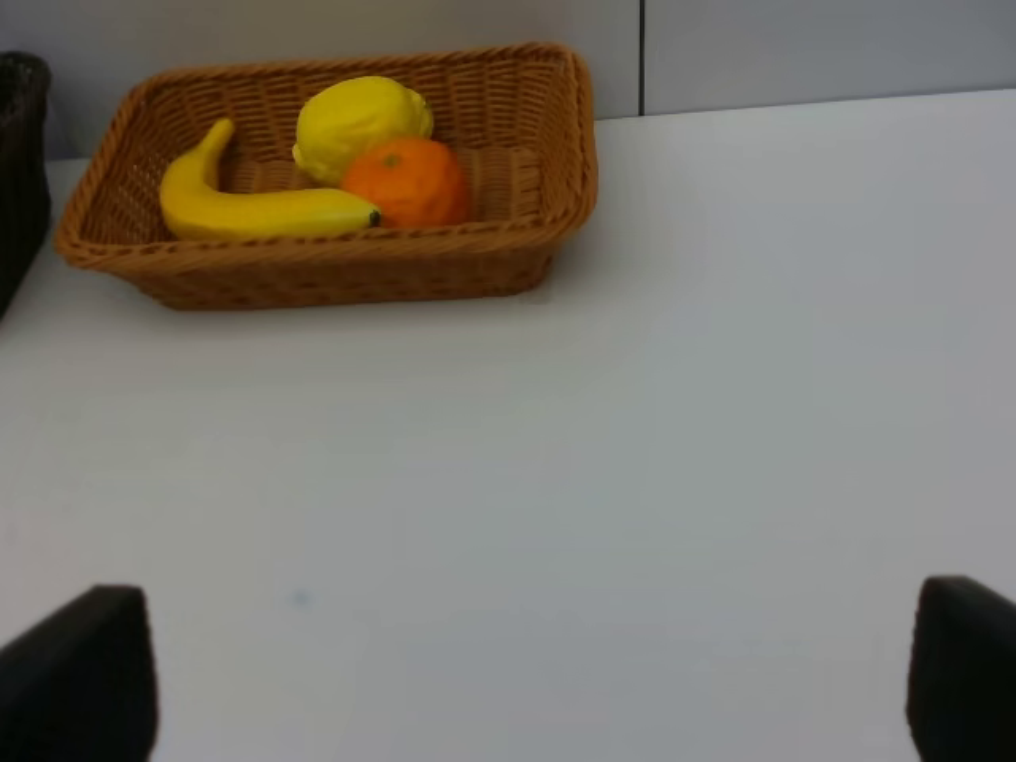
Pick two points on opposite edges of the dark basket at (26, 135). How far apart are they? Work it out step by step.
Real size ≈ 13.9 cm
Edge pixels: (25, 54), (25, 273)
Size in pixels = 273 - 54 = 219 px
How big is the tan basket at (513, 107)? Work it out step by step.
Real size ≈ 29.7 cm
Edge pixels: (70, 202), (596, 163)
Size in pixels = √((596 - 70)² + (202 - 163)²) = 527 px
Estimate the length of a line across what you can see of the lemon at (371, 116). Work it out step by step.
Real size ≈ 8.4 cm
Edge pixels: (294, 156), (417, 93)
Size in pixels = √((417 - 294)² + (156 - 93)²) = 138 px
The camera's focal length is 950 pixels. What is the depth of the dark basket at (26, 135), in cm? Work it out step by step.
Distance from the camera = focal length · real size / size in pixels = 950 · 13.9 / 219 = 60.3 cm
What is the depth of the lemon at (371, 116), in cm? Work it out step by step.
Distance from the camera = focal length · real size / size in pixels = 950 · 8.4 / 138 = 57.8 cm
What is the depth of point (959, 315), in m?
0.514
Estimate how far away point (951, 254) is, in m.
0.547
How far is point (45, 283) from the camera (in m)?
0.619
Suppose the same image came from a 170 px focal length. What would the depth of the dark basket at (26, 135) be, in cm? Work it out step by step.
Distance from the camera = focal length · real size / size in pixels = 170 · 13.9 / 219 = 10.8 cm
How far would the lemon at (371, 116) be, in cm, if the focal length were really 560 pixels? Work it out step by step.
Distance from the camera = focal length · real size / size in pixels = 560 · 8.4 / 138 = 34.1 cm
